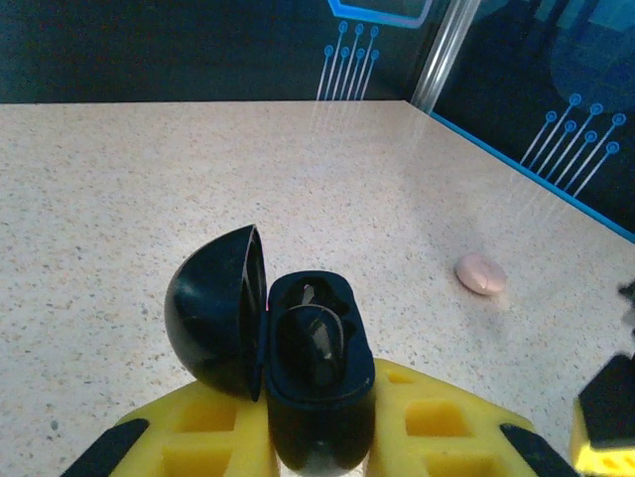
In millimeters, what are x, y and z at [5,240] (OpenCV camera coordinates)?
(-238, 2, 291)

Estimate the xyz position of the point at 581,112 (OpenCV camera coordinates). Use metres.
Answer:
(0.438, -0.207, 0.632)

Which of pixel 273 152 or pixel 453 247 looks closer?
pixel 453 247

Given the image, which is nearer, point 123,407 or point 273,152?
point 123,407

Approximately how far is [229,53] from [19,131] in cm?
28.7

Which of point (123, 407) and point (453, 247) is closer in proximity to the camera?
point (123, 407)

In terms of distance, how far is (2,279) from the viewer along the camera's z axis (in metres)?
0.27

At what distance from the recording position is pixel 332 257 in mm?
370

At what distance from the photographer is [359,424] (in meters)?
0.07

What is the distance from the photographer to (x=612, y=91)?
1.952 ft

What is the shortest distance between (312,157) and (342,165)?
0.142 ft

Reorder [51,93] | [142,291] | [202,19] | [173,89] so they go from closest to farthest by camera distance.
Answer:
1. [142,291]
2. [51,93]
3. [202,19]
4. [173,89]

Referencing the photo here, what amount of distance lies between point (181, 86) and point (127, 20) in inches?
4.08

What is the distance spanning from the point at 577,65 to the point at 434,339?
1.889 feet

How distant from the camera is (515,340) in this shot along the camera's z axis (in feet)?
1.13

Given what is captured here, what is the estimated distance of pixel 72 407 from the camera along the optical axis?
0.21 m

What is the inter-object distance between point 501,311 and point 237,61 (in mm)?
488

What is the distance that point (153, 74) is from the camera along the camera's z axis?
20.24 inches

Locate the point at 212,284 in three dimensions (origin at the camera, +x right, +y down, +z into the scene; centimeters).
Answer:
(-1.8, 0.8, 6.5)

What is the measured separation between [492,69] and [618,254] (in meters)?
0.41

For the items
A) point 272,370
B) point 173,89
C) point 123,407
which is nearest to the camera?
point 272,370

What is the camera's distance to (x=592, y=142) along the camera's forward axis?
24.71 inches

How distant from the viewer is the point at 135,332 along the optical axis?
0.26 metres
